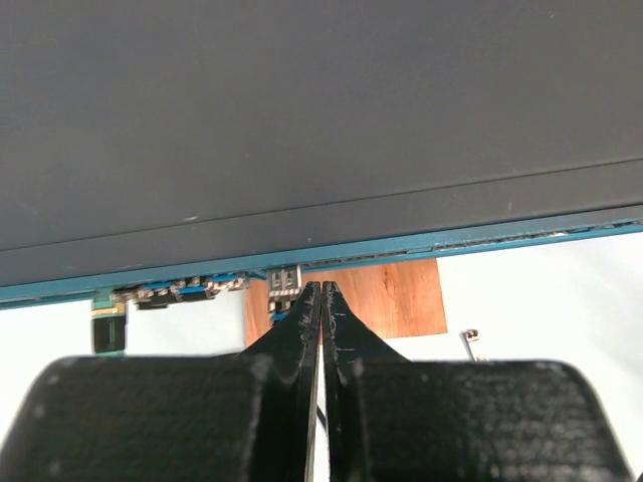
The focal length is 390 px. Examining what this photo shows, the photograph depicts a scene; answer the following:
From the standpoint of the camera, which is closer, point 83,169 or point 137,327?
point 83,169

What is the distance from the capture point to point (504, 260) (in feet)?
1.449

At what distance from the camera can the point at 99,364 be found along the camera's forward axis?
35 mm

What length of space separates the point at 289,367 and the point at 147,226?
0.114 m

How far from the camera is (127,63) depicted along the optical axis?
0.577 ft

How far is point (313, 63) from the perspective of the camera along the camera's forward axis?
16.3 cm

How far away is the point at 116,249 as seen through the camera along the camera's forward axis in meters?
0.159

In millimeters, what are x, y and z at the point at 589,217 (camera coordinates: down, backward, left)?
(-9, -135, -92)

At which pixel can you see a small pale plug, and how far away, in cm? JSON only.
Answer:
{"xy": [284, 281], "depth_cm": 15.7}

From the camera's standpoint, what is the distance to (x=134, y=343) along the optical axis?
0.459 meters

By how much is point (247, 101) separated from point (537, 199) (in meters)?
0.119

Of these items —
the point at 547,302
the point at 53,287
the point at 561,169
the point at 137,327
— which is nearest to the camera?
the point at 561,169

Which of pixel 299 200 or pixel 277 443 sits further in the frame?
pixel 299 200

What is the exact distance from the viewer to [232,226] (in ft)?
0.504

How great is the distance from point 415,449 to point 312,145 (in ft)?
0.452

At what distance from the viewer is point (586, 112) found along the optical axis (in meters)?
0.144

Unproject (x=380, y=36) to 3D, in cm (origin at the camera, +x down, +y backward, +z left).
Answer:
(-8.6, -16.2, -2.3)

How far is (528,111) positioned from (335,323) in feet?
0.368
